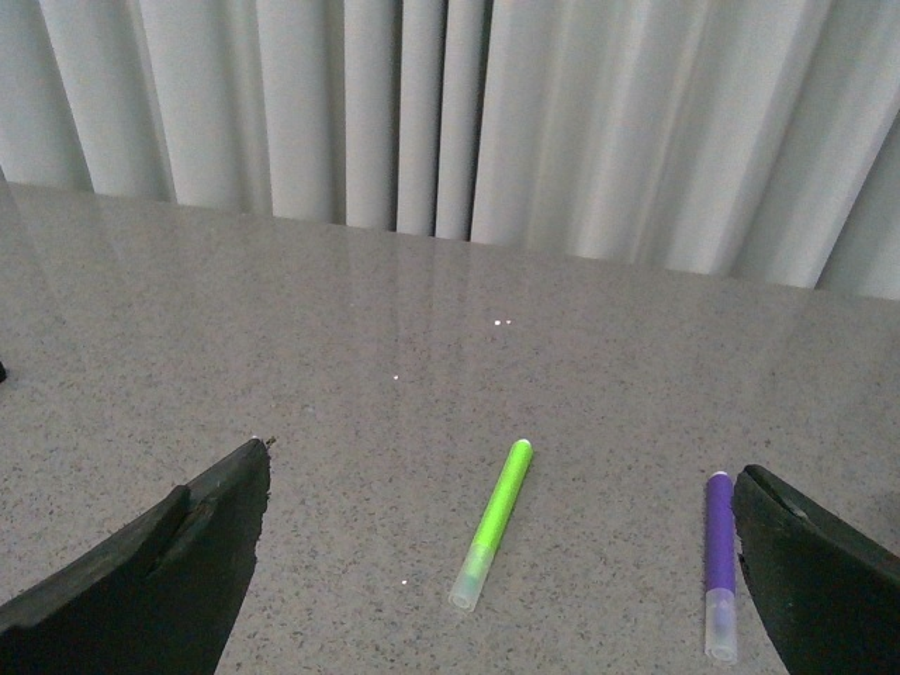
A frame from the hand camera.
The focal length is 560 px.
| left-right and up-down from the gripper axis to the purple pen | right 166 mm, down 207 mm |
| axial distance tip to the purple pen | 177 mm |
